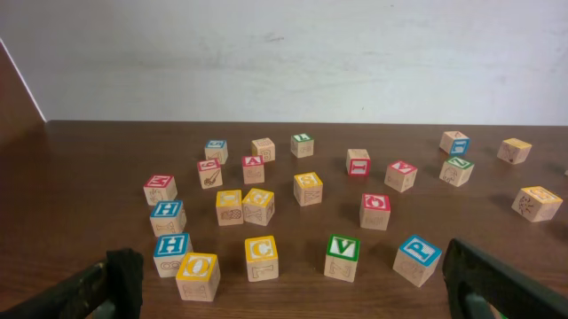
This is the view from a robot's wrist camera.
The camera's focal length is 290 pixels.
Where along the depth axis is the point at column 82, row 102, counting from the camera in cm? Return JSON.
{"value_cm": 62.1}
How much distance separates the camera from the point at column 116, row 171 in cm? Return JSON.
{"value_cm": 46.0}
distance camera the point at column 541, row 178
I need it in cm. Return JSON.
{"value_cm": 44.3}
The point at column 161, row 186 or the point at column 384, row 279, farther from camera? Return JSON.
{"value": "point at column 161, row 186"}
